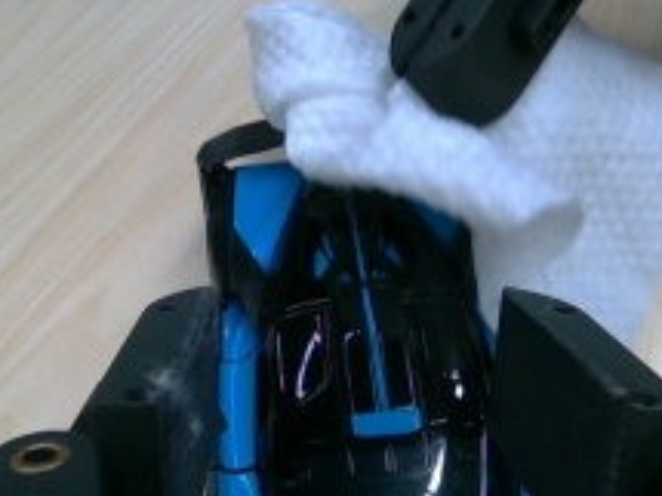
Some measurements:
Operator: please estimate depth for the toy car located at (371,435)
No need to be exact.
Robot: 11 cm.
Operator: I'd like to know the distance between the toy car located at (371,435) and point (170,103). No need to be exact.
Robot: 16 cm.
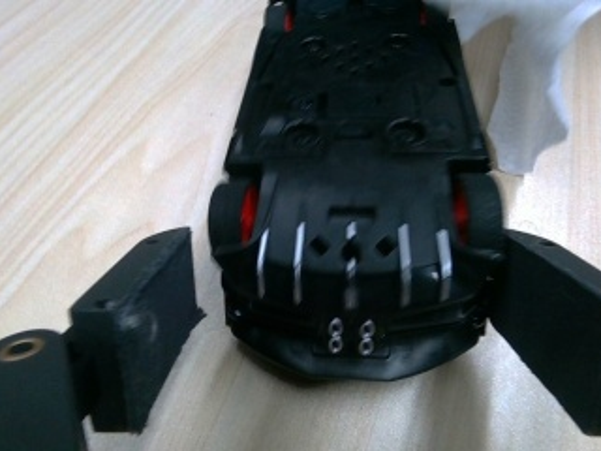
Operator: please estimate depth for the bench located at (47,113)
No need to be exact.
Robot: 17 cm.
Operator: I'd like to know the distance between the bench located at (47,113) and point (160,280). No need to be exact.
Robot: 13 cm.
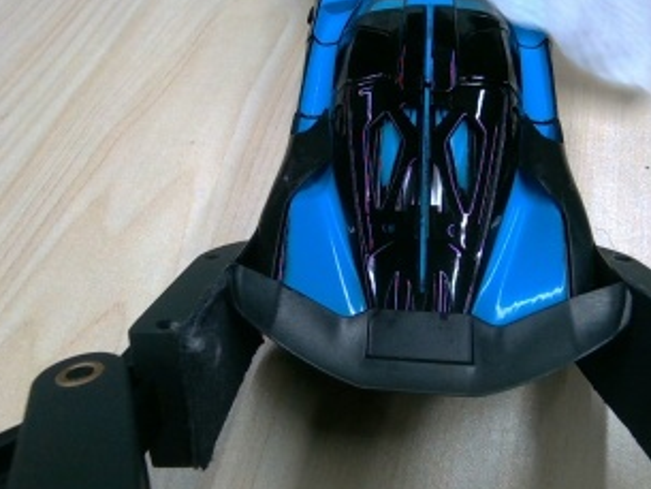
Operator: please estimate depth for the glossy blue-and-black toy car located at (425,165)
No need to be exact.
Robot: 8 cm.
Operator: I'd like to know the distance between the glossy blue-and-black toy car located at (425,165) and point (11,161). No need to be exact.
Robot: 14 cm.
